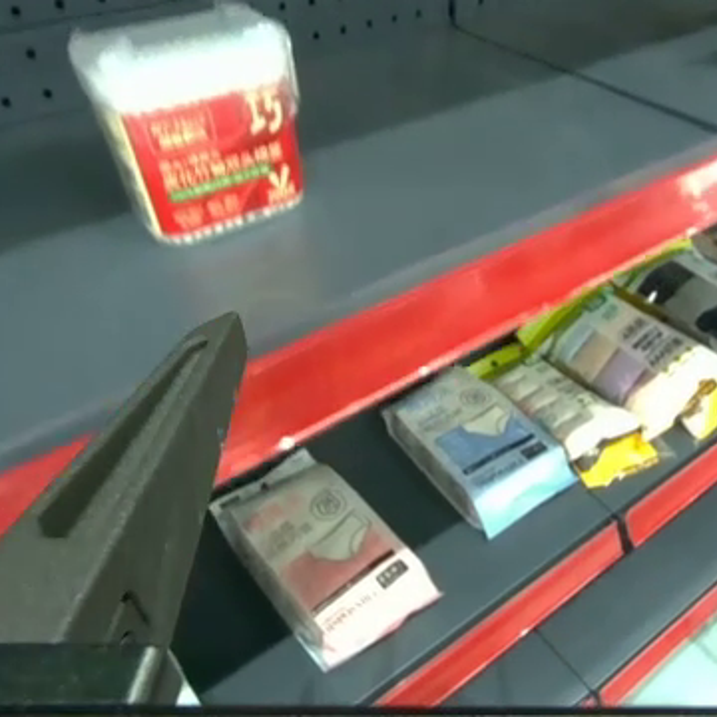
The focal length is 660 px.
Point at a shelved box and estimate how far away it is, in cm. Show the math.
Location: (196, 116)
Opposite edges: (108, 142), (297, 105)
Size in pixels = √((297 - 108)² + (142 - 105)²) = 193 px
Physical size ≈ 8.9 cm
Depth = focal length · physical size / size in pixels = 660 · 8.9 / 193 = 30.4 cm
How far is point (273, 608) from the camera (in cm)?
65.9
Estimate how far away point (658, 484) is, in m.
0.742
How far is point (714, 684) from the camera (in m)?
1.086
